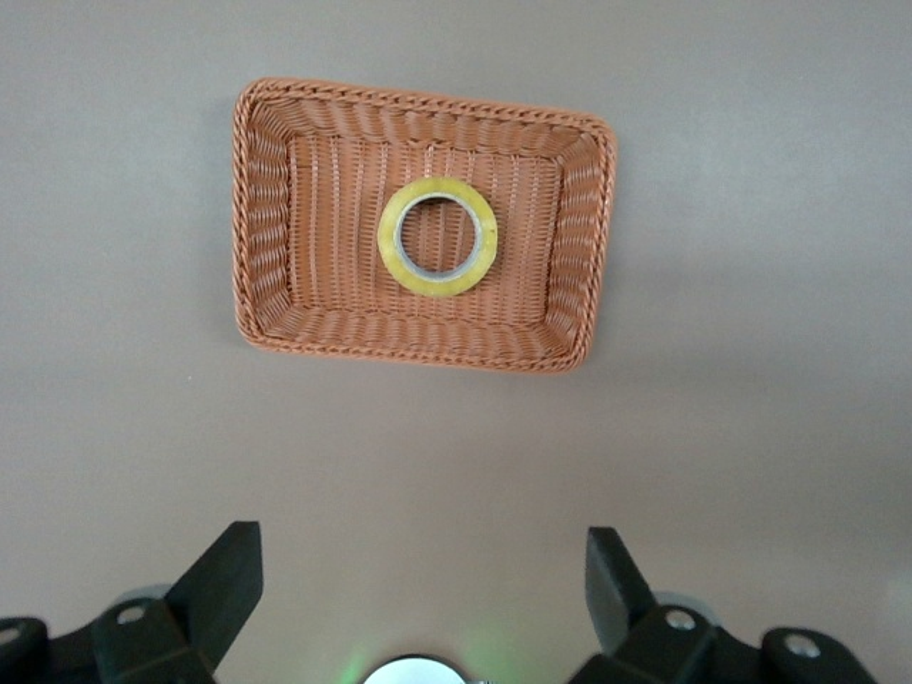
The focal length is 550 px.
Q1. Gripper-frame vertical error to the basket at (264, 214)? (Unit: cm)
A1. Up 15.8 cm

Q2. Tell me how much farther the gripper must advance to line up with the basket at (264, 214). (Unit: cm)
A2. 38.1 cm

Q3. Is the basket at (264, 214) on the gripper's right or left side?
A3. Left

